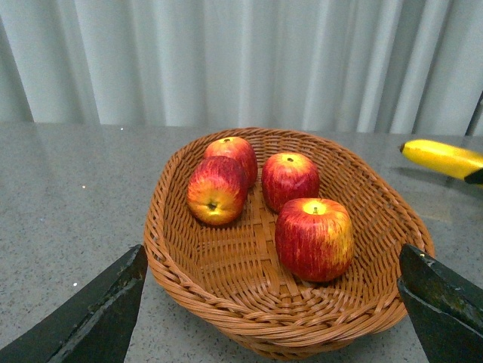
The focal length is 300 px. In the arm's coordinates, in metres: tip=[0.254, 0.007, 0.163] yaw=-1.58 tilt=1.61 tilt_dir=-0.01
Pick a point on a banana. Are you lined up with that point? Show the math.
Banana: at (458, 162)
Spot straight below the gripper: below the image
Error right in the image ≈ 0.298 m
Error up in the image ≈ 0.306 m
Image right, in the arm's axes = (cos(yaw), sin(yaw)) = (cos(-1.58), sin(-1.58)) = (-0.009, -1.000)
Image up, in the arm's axes = (-sin(yaw), cos(yaw)) = (1.000, -0.009)
Move = error right × image right + error up × image up = 0.298 × (-0.009, -1.000) + 0.306 × (1.000, -0.009) = (0.303, -0.301) m
Target = tip + move = (0.254, 0.007) + (0.303, -0.301) = (0.557, -0.294) m
Length of the move = √(0.303² + (-0.301)²) = 0.427 m
Lined up (within 0.02 m)? 0.427 ≥ 0.02, so no
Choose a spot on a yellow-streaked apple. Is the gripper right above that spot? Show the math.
Yellow-streaked apple: at (216, 193)
Spot straight below the gripper: below the image
Error right in the image ≈ -0.032 m
Error up in the image ≈ 0.188 m
Image right, in the arm's axes = (cos(yaw), sin(yaw)) = (cos(-1.58), sin(-1.58)) = (-0.009, -1.000)
Image up, in the arm's axes = (-sin(yaw), cos(yaw)) = (1.000, -0.009)
Move = error right × image right + error up × image up = -0.032 × (-0.009, -1.000) + 0.188 × (1.000, -0.009) = (0.188, 0.030) m
Target = tip + move = (0.254, 0.007) + (0.188, 0.030) = (0.442, 0.037) m
Length of the move = √(0.188² + 0.030²) = 0.190 m
Lined up (within 0.02 m)? 0.190 ≥ 0.02, so no
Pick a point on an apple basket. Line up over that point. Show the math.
Apple basket: at (223, 272)
Spot straight below the gripper: below the image
Error right in the image ≈ -0.022 m
Error up in the image ≈ 0.128 m
Image right, in the arm's axes = (cos(yaw), sin(yaw)) = (cos(-1.58), sin(-1.58)) = (-0.009, -1.000)
Image up, in the arm's axes = (-sin(yaw), cos(yaw)) = (1.000, -0.009)
Move = error right × image right + error up × image up = -0.022 × (-0.009, -1.000) + 0.128 × (1.000, -0.009) = (0.128, 0.021) m
Target = tip + move = (0.254, 0.007) + (0.128, 0.021) = (0.382, 0.028) m
Length of the move = √(0.128² + 0.021²) = 0.130 m
Lined up already (within 0.02 m)? 0.130 ≥ 0.02, so no
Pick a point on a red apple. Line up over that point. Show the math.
Red apple: at (314, 240)
Spot straight below the gripper: below the image
Error right in the image ≈ 0.050 m
Error up in the image ≈ 0.108 m
Image right, in the arm's axes = (cos(yaw), sin(yaw)) = (cos(-1.58), sin(-1.58)) = (-0.009, -1.000)
Image up, in the arm's axes = (-sin(yaw), cos(yaw)) = (1.000, -0.009)
Move = error right × image right + error up × image up = 0.050 × (-0.009, -1.000) + 0.108 × (1.000, -0.009) = (0.108, -0.051) m
Target = tip + move = (0.254, 0.007) + (0.108, -0.051) = (0.362, -0.044) m
Length of the move = √(0.108² + (-0.051)²) = 0.119 m
Lined up already (within 0.02 m)? 0.119 ≥ 0.02, so no
